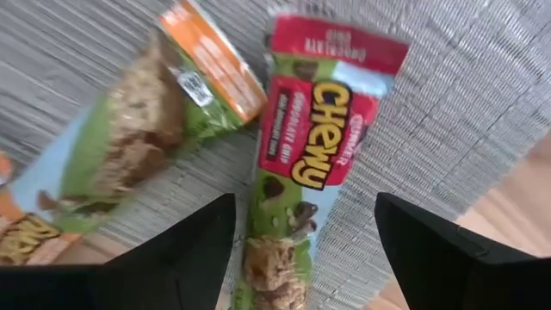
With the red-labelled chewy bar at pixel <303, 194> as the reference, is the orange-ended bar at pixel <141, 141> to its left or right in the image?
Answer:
Left
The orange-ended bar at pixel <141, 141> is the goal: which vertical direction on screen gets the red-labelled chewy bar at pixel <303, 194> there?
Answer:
Up
